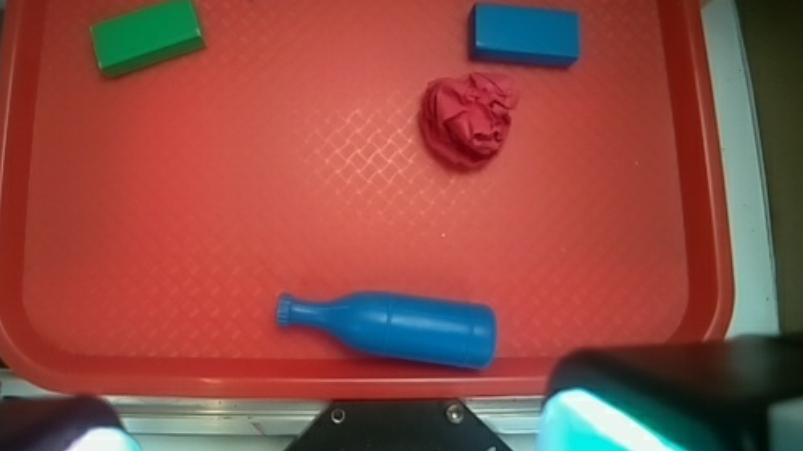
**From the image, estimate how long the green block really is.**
0.061 m.

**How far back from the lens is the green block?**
0.298 m.

